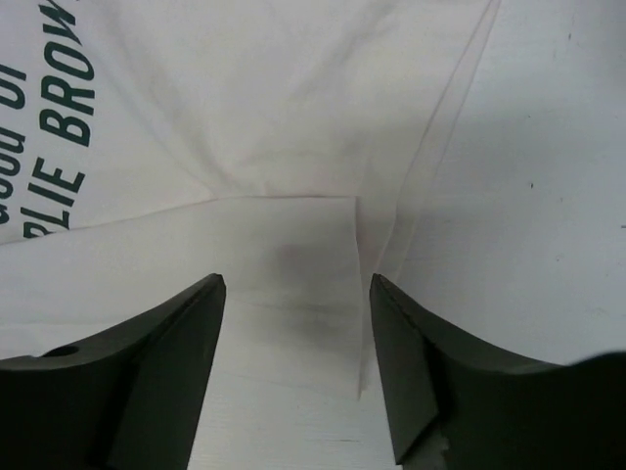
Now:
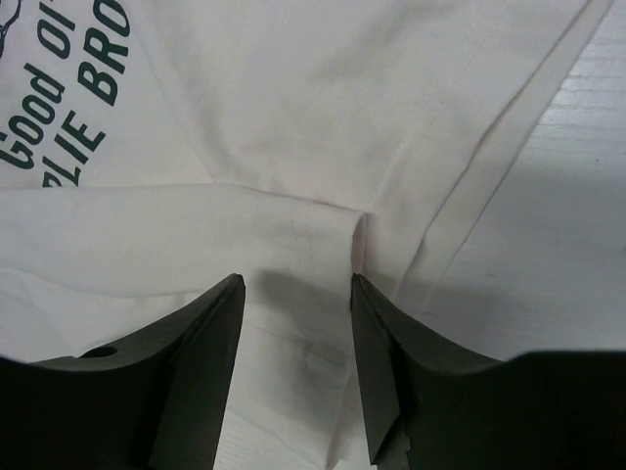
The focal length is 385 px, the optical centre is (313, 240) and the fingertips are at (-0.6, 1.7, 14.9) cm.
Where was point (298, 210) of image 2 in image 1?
[295, 206]
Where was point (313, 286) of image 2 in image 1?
[318, 263]
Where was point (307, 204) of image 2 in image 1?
[302, 200]
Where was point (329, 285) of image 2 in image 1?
[336, 260]
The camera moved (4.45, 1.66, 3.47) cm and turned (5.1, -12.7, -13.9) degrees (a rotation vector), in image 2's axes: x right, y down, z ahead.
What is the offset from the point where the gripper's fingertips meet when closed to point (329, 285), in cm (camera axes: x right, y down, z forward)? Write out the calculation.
Match in image 1: (336, 260)
Lens distortion: small
Corrected for the turn = (336, 260) rotated by (-5.1, 12.7, 13.9) degrees = (414, 312)
Parallax in x = 414 - 329 = 85 px
Pixels from centre = 414 - 313 = 101 px
Depth = (focal length * move right - pixels from centre * move ahead) / parallax = (385 * 4.45 - 101 * 3.47) / 85 = (1713.25 - 350.47) / 85 = 1362.78 / 85 = 16.0 cm
Right of the camera = (x - centre x) * depth / focal length = (329 - 313) * 16.0 / 385 = 0.7 cm
Down from the camera = (y - centre y) * depth / focal length = (285 - 240) * 16.0 / 385 = 1.9 cm
Offset = (right, down, depth) - fingertips = (0.7, 1.9, 16.0) - (-0.6, 1.7, 14.9) = (1.3, 0.2, 1.1) cm
If I closed now, would that point be between the fingertips? maybe
